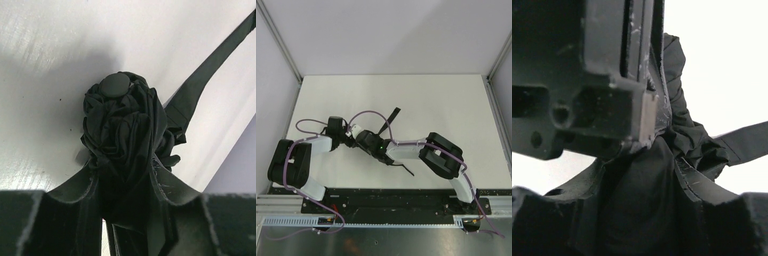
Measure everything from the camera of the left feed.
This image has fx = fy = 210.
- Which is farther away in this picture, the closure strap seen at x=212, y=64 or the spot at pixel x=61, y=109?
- the closure strap seen at x=212, y=64
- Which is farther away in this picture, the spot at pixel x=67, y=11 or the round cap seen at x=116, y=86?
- the round cap seen at x=116, y=86
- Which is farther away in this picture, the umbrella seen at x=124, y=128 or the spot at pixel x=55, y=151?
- the spot at pixel x=55, y=151
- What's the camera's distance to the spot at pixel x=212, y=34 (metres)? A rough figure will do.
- 0.20 m
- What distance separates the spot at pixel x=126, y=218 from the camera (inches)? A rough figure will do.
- 4 in
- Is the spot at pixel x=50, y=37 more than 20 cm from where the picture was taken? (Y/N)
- N
